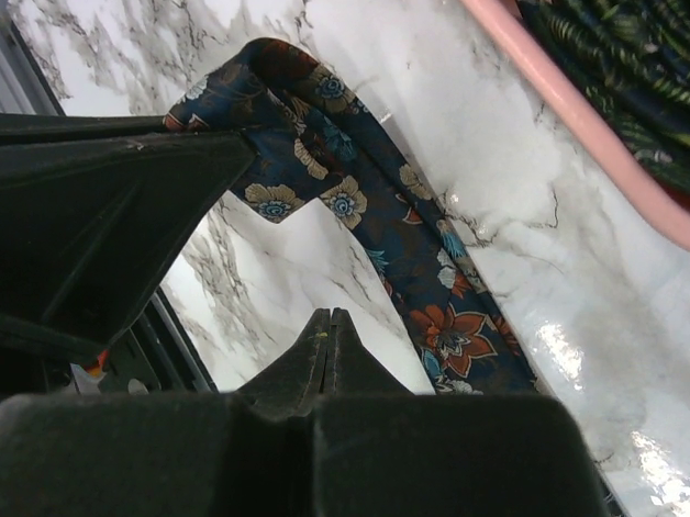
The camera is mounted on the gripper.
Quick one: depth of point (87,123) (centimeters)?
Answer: 12.6 centimeters from the camera.
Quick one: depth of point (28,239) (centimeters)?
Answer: 11.8 centimeters from the camera.
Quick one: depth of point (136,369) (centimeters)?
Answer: 35.6 centimeters from the camera.
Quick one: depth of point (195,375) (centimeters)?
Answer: 32.6 centimeters from the camera.
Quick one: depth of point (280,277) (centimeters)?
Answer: 25.6 centimeters from the camera.
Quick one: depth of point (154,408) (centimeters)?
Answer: 3.3 centimeters from the camera.
